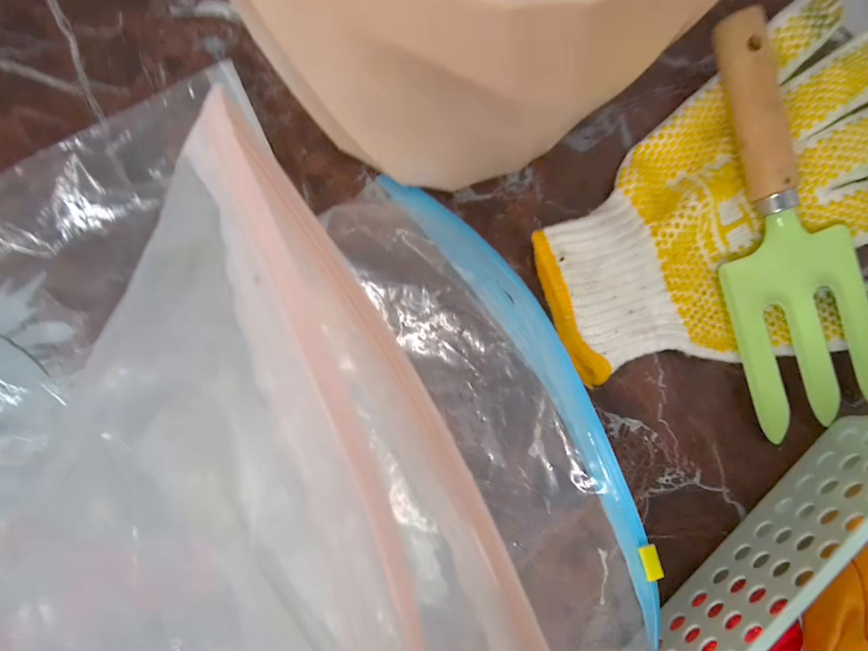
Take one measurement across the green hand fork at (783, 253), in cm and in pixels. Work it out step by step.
True size ≈ 18.9 cm
Endpoints: (720, 23), (830, 421)
Size in pixels = √((830 − 720)² + (421 − 23)²) = 413 px
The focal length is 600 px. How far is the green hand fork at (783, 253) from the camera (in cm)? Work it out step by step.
Distance from the camera = focal length × true size ÷ size in pixels = 600 × 18.9 ÷ 413 = 27.5 cm
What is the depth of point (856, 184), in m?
0.303
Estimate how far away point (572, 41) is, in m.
0.137
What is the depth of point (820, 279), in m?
0.299
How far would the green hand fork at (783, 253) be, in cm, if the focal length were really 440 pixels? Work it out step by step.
Distance from the camera = focal length × true size ÷ size in pixels = 440 × 18.9 ÷ 413 = 20.1 cm
